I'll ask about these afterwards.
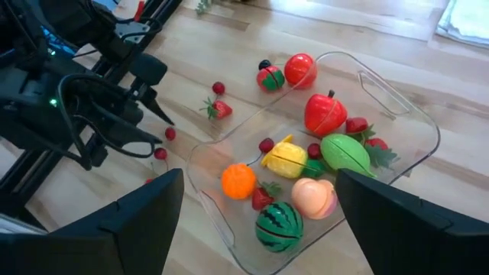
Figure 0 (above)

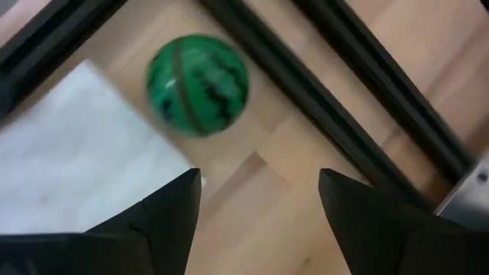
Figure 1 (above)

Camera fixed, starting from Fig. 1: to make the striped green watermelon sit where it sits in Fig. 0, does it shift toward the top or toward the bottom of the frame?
Toward the bottom
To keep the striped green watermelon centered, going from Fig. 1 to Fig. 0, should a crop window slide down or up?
Down
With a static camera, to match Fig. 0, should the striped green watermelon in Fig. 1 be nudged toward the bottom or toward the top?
Toward the bottom
